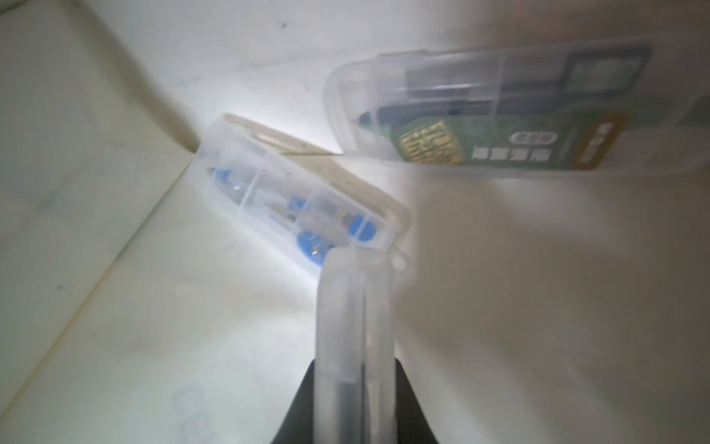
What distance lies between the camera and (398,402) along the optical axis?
7.0 cm

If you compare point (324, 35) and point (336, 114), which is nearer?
point (324, 35)

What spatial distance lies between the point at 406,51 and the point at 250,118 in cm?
8.6

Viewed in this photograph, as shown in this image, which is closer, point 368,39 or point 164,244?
point 368,39

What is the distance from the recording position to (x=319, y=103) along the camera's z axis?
110 millimetres

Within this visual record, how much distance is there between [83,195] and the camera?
0.126 metres

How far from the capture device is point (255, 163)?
13.7 cm

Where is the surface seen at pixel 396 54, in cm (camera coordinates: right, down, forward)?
(1.5, -5.4, 8.3)

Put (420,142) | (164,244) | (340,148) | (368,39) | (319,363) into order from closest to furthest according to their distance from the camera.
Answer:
1. (319,363)
2. (368,39)
3. (420,142)
4. (340,148)
5. (164,244)

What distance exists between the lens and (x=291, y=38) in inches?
3.46

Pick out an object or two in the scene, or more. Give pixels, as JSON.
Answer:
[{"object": "clear plastic compass set case", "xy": [354, 308]}, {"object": "green label", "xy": [518, 126]}]

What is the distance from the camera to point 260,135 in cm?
13.6

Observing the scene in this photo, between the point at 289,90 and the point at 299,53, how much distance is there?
0.019 metres

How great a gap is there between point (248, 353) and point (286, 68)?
12.3 centimetres

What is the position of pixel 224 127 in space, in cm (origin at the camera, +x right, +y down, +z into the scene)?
(-7.1, -5.2, 13.9)

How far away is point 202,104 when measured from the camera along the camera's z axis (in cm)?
13.2

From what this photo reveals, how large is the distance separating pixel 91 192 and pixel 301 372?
138mm

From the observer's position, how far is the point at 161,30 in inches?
3.99
